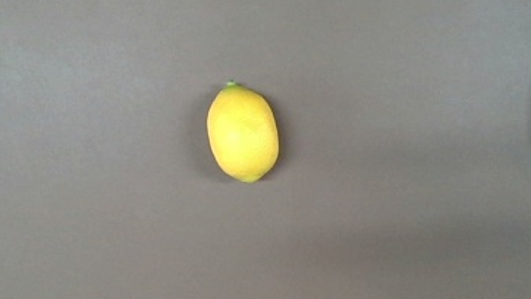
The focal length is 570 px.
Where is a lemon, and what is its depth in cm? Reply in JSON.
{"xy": [239, 122], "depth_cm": 49.8}
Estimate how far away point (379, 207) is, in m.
0.565
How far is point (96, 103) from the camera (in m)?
0.550
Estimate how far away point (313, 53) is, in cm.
54.1
